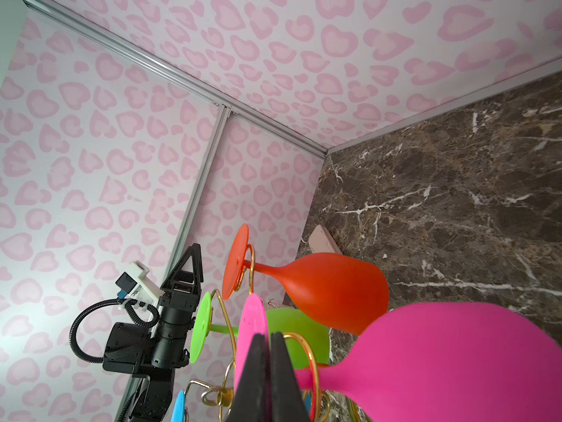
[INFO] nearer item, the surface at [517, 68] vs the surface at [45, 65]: the surface at [517, 68]
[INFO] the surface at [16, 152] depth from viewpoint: 0.593 m
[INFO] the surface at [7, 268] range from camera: 0.591 m
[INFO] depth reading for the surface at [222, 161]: 0.802 m
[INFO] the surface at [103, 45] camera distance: 0.655 m
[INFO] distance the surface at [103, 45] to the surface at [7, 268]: 0.641 m
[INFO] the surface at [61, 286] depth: 0.637 m
